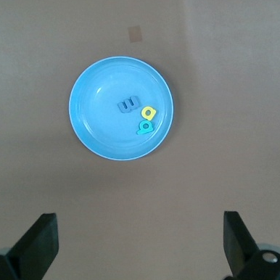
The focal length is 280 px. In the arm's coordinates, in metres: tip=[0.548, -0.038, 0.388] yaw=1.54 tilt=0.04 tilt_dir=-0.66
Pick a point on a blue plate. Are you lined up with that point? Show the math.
Blue plate: pixel (96, 89)
Going straight down, the gripper lands at: (159, 119)
Offset right in the image ≈ -0.122 m
Offset up in the image ≈ 0.060 m
Image right, in the arm's axes = (cos(yaw), sin(yaw)) = (cos(1.54), sin(1.54)) = (0.031, 1.000)
Image up, in the arm's axes = (-sin(yaw), cos(yaw)) = (-1.000, 0.031)
Move = offset right × image right + offset up × image up = -0.122 × (0.031, 1.000) + 0.060 × (-1.000, 0.031) = (-0.064, -0.120) m
New position = tip + move = (0.548, -0.038) + (-0.064, -0.120) = (0.484, -0.158) m
Length of the move = √((-0.064)² + (-0.120)²) = 0.136 m
Lined up (within 0.02 m)? 0.136 ≥ 0.02, so no
